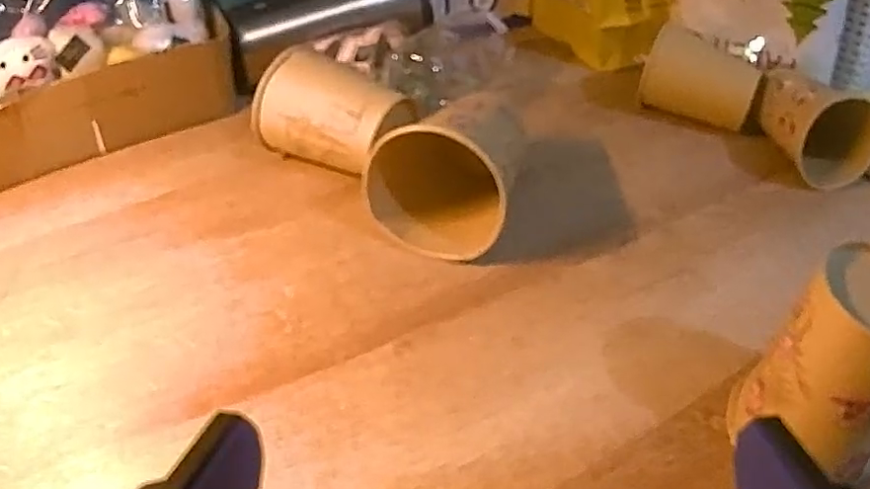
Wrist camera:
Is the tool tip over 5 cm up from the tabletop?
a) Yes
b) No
a) Yes
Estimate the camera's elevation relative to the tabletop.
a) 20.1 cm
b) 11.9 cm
a) 20.1 cm
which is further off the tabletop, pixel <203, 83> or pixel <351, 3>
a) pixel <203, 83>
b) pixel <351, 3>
b) pixel <351, 3>
